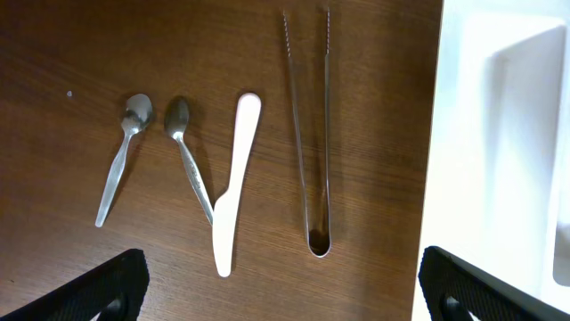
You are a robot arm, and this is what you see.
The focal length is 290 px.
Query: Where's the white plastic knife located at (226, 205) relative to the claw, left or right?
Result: The side of the gripper that the white plastic knife located at (226, 205) is on is the left.
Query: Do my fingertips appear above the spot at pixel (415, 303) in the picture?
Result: Yes.
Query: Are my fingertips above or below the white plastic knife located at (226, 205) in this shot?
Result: In the shot, the fingertips are below the white plastic knife located at (226, 205).
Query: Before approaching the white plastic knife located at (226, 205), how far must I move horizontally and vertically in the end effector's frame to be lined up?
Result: To line the gripper up with the white plastic knife located at (226, 205) in its own frame, it should move 5.6 centimeters to the left and 8.7 centimeters down.
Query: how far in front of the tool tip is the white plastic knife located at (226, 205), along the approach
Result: Along where the gripper points, the separation between its tips and the white plastic knife located at (226, 205) is 15.9 centimeters.
